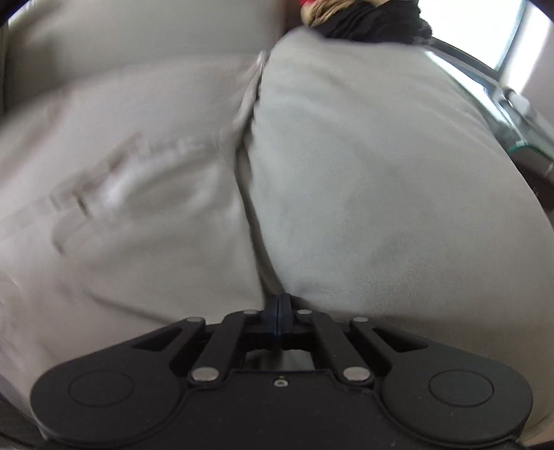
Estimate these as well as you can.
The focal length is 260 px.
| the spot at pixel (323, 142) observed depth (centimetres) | 21 |
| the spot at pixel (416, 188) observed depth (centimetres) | 15 |
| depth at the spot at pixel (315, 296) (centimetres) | 15 |
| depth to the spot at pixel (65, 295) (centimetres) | 13 |
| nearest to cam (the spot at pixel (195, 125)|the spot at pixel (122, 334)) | spot at pixel (122, 334) |
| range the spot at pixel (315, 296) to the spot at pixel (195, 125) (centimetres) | 26 |
